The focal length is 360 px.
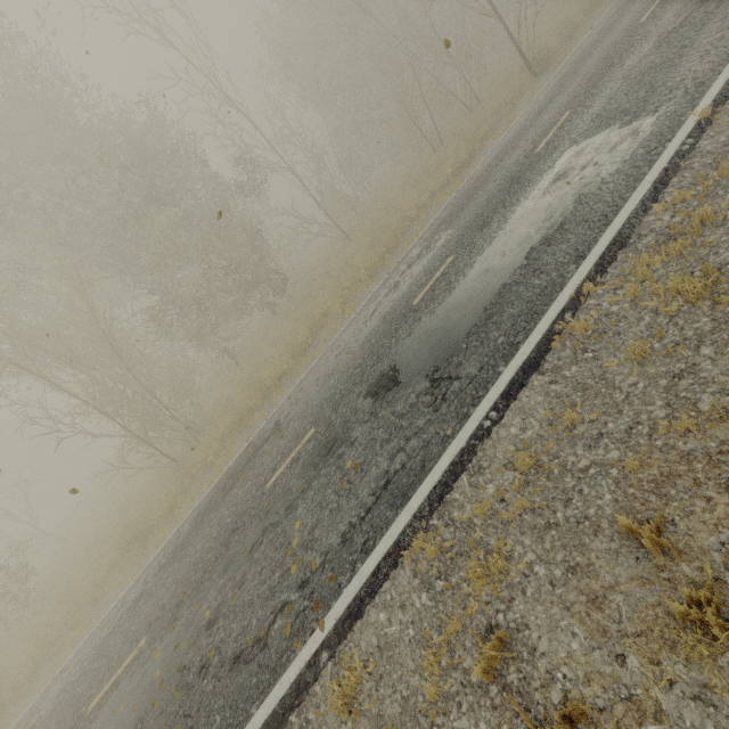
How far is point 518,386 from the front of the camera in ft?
14.9

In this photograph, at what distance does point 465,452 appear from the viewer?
14.5 feet

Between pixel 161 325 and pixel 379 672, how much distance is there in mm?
17142

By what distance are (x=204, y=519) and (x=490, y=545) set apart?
7.65m

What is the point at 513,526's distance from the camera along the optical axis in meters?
3.50

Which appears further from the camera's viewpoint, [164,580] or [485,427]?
[164,580]

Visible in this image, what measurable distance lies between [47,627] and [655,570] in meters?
19.8

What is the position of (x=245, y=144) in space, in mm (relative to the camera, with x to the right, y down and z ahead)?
(-6184, -11451, 18938)

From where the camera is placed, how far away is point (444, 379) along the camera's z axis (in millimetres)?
5535

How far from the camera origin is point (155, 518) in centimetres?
1223

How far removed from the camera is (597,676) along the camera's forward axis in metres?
2.44

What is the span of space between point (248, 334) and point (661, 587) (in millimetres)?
25831

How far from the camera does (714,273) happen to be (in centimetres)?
372

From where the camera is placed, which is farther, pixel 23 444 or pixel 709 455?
pixel 23 444

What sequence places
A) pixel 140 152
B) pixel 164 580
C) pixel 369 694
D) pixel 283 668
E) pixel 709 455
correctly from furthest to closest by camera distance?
pixel 140 152, pixel 164 580, pixel 283 668, pixel 369 694, pixel 709 455

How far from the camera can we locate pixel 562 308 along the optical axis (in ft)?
15.8

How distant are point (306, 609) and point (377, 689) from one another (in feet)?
4.46

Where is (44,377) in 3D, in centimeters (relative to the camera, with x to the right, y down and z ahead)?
(-1077, 44, 1228)

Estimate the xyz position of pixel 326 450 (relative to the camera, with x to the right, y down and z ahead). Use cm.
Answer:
(-70, 157, 665)

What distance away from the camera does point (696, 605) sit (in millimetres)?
2330

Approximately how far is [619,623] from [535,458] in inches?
60.1

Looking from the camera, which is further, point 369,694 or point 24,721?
point 24,721

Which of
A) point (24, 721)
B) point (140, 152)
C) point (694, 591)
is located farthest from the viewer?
point (140, 152)
